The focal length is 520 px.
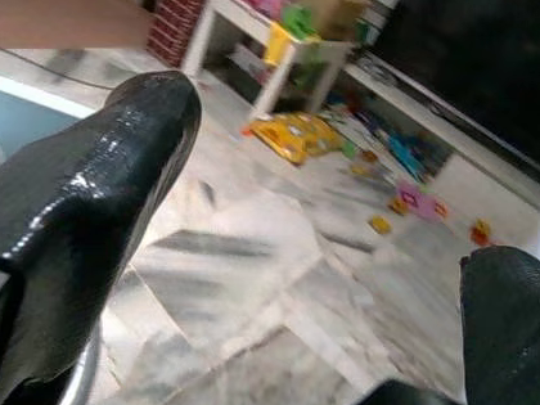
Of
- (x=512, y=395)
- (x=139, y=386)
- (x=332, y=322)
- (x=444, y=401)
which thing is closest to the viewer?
(x=444, y=401)

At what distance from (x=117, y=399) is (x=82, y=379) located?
2.079 ft

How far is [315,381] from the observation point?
1.07 m

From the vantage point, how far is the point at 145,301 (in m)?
1.05

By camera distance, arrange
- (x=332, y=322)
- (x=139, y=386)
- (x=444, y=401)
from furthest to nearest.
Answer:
(x=332, y=322) > (x=139, y=386) > (x=444, y=401)

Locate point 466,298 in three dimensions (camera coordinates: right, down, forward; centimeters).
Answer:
(3.8, 1.9, 10.1)

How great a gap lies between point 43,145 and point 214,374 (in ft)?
3.21

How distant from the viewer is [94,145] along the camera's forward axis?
0.217 ft

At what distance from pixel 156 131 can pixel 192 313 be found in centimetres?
103.6

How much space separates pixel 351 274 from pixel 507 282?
133.2 centimetres

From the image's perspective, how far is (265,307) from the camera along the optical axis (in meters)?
1.17

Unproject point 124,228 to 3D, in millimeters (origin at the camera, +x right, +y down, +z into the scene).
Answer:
(-18, 3, 65)

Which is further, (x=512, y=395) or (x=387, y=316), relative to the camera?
(x=387, y=316)

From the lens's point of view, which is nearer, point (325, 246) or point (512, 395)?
point (512, 395)

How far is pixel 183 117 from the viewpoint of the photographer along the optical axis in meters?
0.09

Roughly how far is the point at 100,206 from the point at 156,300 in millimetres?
1038

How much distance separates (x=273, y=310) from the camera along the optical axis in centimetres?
117.1

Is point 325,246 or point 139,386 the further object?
point 325,246

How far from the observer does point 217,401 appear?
3.116 feet

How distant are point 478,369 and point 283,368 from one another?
1.02m

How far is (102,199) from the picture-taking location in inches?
2.42

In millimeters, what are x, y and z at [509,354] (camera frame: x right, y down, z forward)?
(36, 23, 77)

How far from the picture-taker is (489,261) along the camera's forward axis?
9.5 cm
